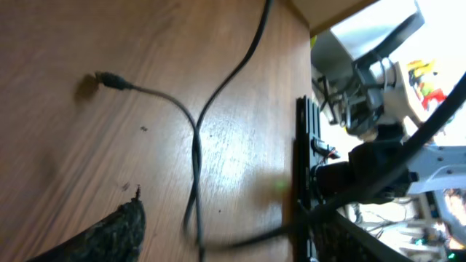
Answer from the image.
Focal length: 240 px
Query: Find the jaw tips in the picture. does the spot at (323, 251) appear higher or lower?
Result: The spot at (323, 251) is lower in the picture.
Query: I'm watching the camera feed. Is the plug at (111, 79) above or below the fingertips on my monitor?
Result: The plug at (111, 79) appears above the fingertips in the picture.
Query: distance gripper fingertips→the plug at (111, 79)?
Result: The straight-line distance between the gripper tips and the plug at (111, 79) is 22.8 cm.
